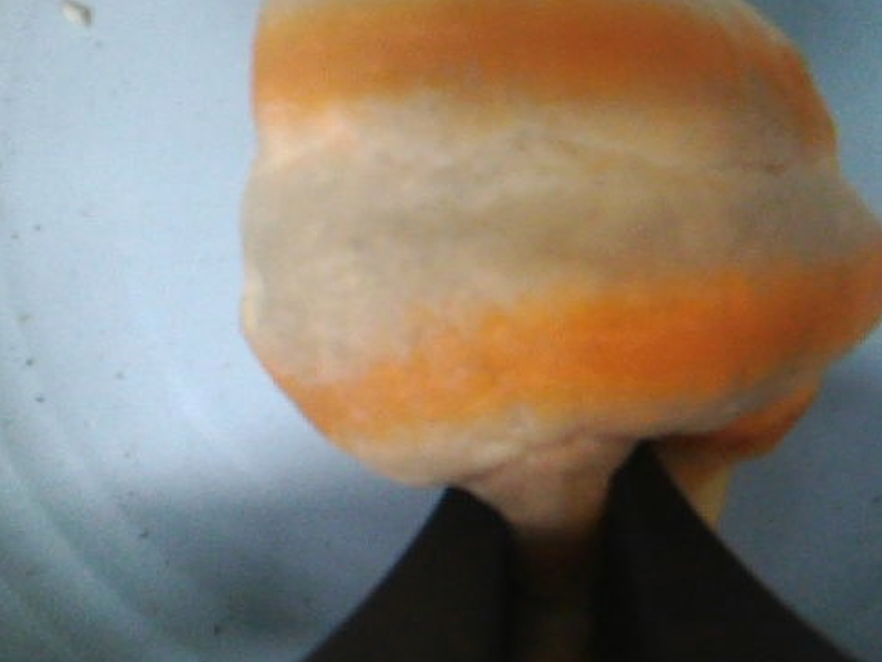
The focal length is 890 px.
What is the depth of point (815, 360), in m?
0.096
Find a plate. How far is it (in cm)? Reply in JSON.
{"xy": [172, 537], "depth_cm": 12.4}
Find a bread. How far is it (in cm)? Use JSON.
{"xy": [556, 225], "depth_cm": 8.5}
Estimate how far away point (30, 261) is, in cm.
12.4
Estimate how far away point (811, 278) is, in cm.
9.1
